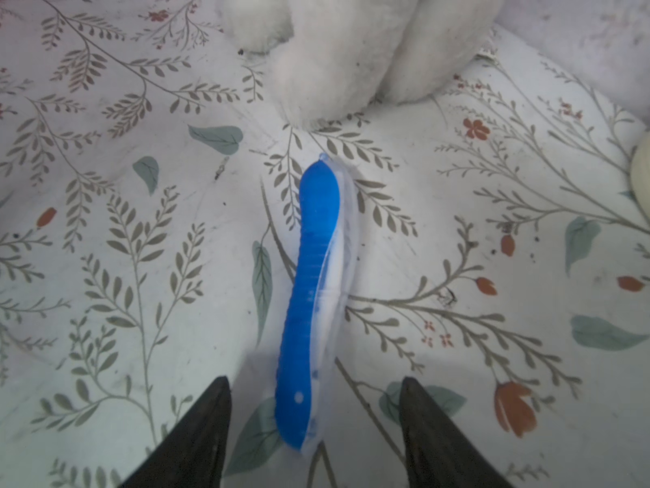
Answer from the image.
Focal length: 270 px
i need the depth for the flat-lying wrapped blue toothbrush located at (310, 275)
10.0 cm
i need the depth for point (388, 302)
11.7 cm
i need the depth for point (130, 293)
11.3 cm
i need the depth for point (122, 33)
17.6 cm
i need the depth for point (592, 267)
12.7 cm
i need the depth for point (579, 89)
17.2 cm
